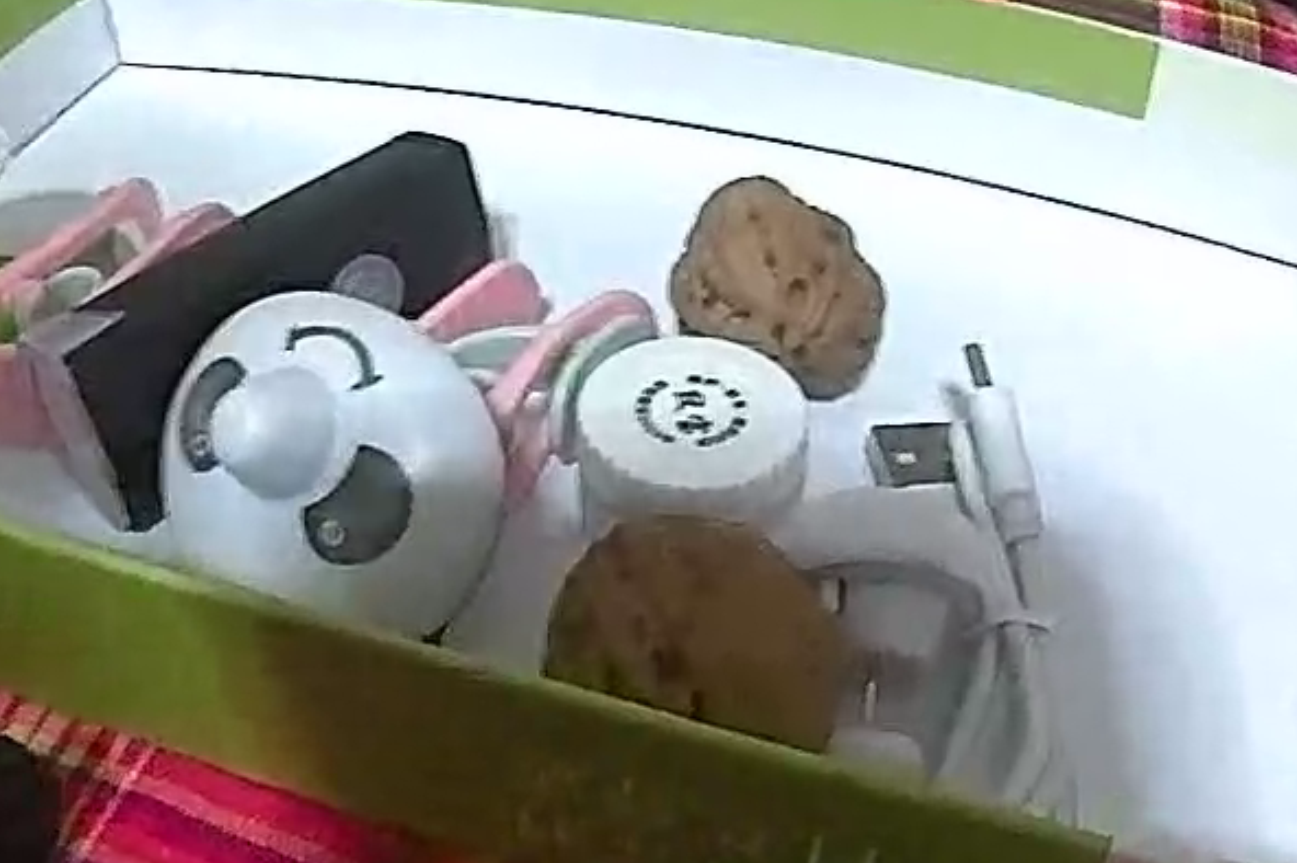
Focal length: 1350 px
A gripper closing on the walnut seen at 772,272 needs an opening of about 0.027 meters.
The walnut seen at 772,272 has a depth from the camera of 0.161 meters.
